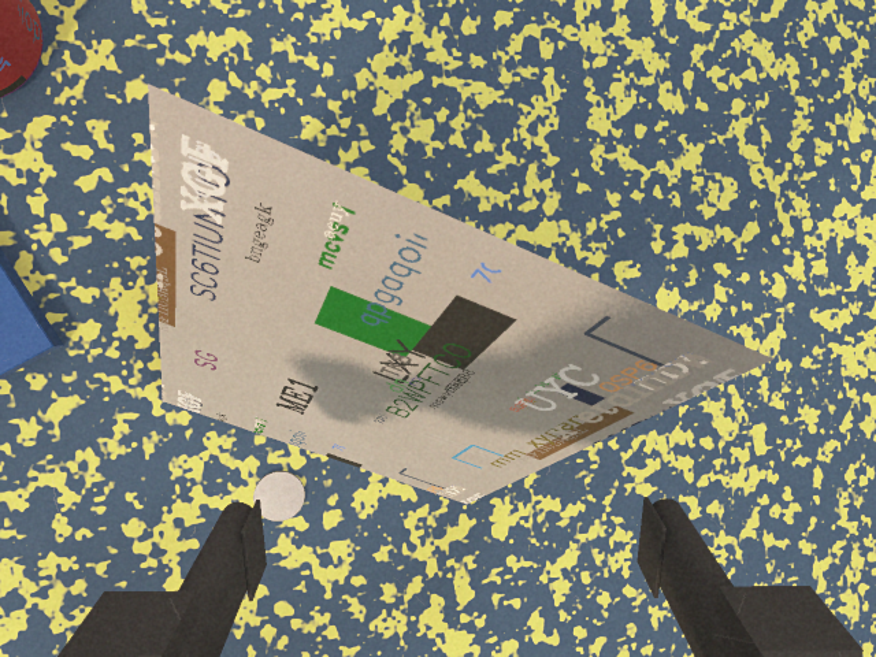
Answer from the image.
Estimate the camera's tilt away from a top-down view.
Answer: About 12°.
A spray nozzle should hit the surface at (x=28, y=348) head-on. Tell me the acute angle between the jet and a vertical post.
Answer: About 1°.
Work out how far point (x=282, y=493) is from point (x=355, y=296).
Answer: About 6 inches.
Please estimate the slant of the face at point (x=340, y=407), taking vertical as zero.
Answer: About 27°.
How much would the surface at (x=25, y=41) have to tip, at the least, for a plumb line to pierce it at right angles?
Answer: About 90°.
